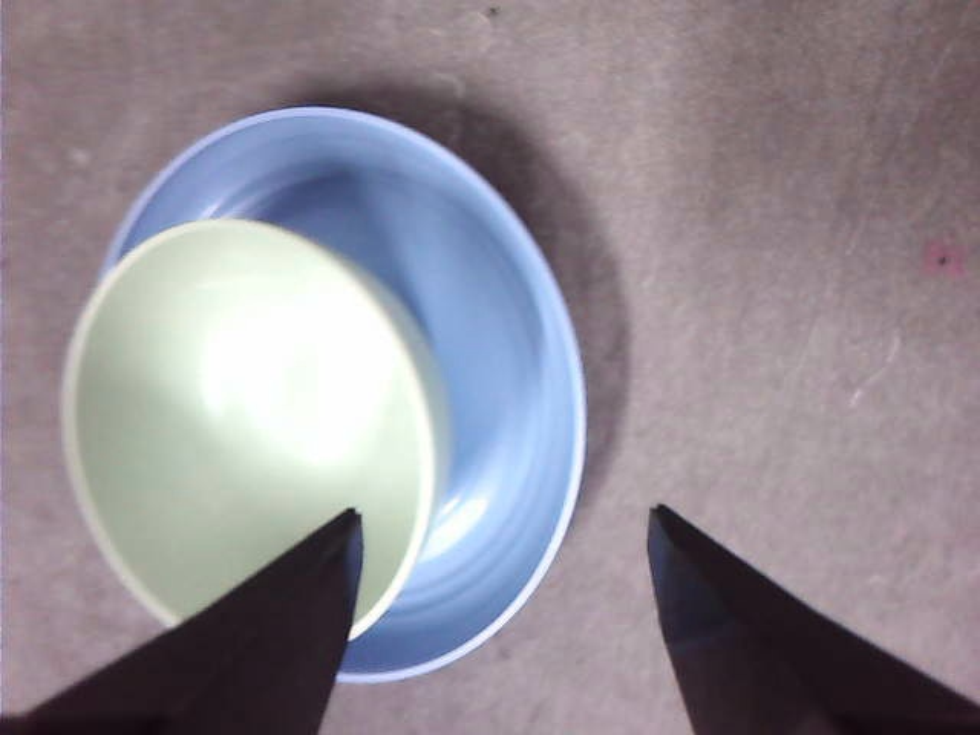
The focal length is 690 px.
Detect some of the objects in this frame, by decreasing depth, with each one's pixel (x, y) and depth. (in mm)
1. light green bowl: [231, 388]; 279 mm
2. blue bowl: [492, 313]; 243 mm

